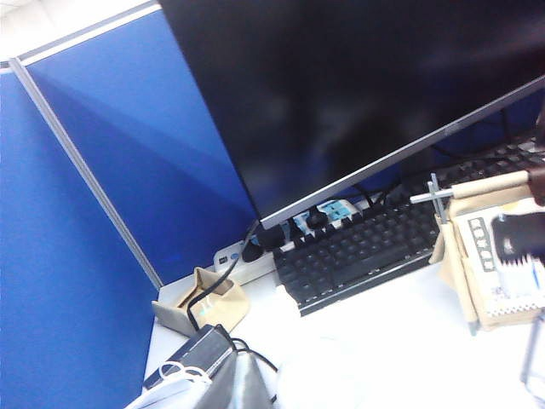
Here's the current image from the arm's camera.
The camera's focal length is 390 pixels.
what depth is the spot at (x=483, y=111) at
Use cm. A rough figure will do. 57 cm
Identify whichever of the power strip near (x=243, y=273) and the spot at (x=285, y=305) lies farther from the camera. the power strip near (x=243, y=273)
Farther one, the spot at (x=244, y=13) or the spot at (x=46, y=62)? the spot at (x=46, y=62)
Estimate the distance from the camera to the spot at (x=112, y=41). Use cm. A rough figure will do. 57 cm
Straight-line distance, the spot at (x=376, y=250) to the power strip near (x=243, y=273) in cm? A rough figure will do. 23 cm
